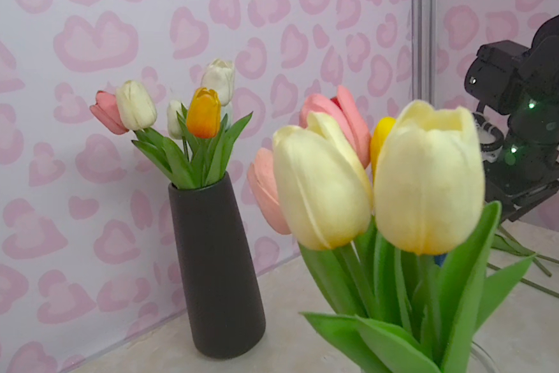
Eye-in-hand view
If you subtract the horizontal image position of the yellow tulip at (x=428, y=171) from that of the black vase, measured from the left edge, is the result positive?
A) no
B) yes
A
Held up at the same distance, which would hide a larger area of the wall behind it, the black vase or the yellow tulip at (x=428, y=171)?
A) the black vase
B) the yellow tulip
A
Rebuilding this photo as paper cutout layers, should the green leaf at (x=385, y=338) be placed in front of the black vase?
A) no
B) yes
B
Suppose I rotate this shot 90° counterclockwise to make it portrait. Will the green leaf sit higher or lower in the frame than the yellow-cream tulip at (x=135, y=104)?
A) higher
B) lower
A
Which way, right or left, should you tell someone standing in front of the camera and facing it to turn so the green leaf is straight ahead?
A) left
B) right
A
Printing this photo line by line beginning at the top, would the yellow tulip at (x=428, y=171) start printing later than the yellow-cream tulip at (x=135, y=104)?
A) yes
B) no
A
